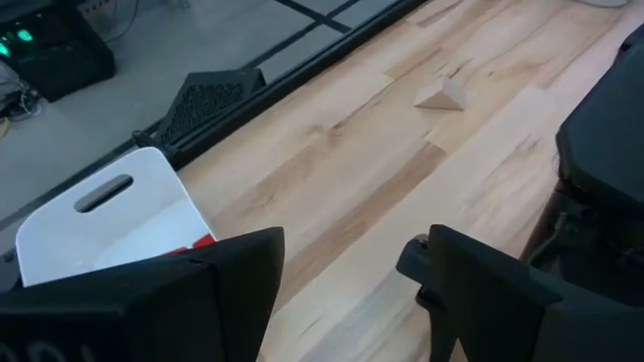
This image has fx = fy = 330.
Input: Give the horizontal offset in the image from the fingertips to the block at pixel x=441, y=96.
Output: To line the gripper up with the block at pixel x=441, y=96, it needs to move 12.4 cm to the right.
Input: how far do the fingers have to go forward to get to the block at pixel x=441, y=96
Output: Along the gripper's pointing direction, the block at pixel x=441, y=96 lies ahead of the fingertips by 29.6 cm.
